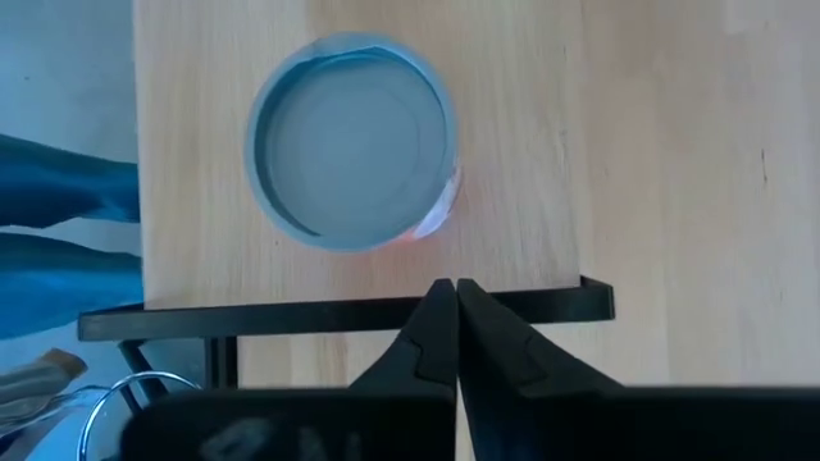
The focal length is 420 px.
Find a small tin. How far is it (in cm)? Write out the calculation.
Pixel: (351, 158)
Opposite edges: (341, 33), (359, 250)
Size in pixels = sqrt((359 - 341)^2 + (250 - 33)^2) = 218 px
True size ≈ 6.2 cm
Distance from the camera = focal length * true size / size in pixels = 420 * 6.2 / 218 = 11.9 cm
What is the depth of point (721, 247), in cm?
28.5
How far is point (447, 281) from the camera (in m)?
0.10
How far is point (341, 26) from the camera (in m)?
0.18
